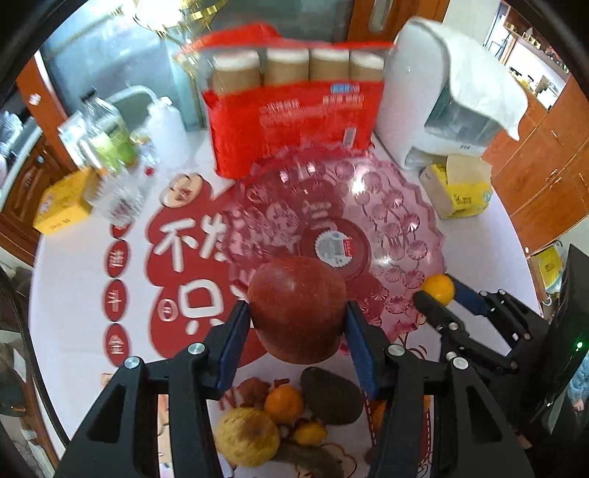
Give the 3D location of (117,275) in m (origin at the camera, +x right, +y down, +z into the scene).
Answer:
(-0.268, 0.040, 0.267)

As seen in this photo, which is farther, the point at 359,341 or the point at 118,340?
the point at 118,340

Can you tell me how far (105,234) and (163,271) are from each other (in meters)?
0.154

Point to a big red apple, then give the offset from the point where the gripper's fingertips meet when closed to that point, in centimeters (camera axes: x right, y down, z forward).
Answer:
(297, 309), offset (0.2, -0.9, -3.5)

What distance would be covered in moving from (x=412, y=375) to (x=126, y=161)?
1.587ft

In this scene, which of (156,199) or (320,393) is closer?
(320,393)

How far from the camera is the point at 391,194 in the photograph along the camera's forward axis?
305mm

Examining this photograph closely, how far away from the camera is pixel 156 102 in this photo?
0.241 metres

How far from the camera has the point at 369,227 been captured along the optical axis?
0.324 metres

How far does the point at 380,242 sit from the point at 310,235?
105 mm

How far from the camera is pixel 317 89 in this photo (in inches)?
9.47

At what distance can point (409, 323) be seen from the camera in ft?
0.671

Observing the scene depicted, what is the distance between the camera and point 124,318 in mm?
244

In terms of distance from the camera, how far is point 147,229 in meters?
0.301

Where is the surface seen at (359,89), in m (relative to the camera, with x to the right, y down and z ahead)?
(0.097, -0.233, 0.259)

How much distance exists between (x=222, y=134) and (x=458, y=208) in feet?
1.284

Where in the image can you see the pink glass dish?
[397,221]

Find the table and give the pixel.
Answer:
[73,294]

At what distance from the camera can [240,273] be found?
8.46 inches

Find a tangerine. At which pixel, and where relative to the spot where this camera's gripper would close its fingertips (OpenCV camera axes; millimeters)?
(284, 403), offset (-9, 125, 66)

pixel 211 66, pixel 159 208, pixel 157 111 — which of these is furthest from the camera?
pixel 159 208
